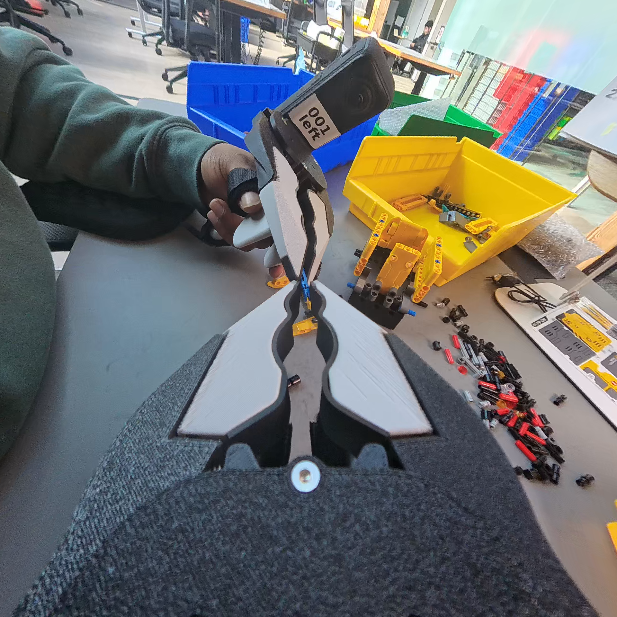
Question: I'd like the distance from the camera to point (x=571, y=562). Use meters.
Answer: 0.18 m.

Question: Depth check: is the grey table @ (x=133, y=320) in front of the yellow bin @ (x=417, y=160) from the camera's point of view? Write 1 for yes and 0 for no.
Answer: 1

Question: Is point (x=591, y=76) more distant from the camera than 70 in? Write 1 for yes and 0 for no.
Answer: 1

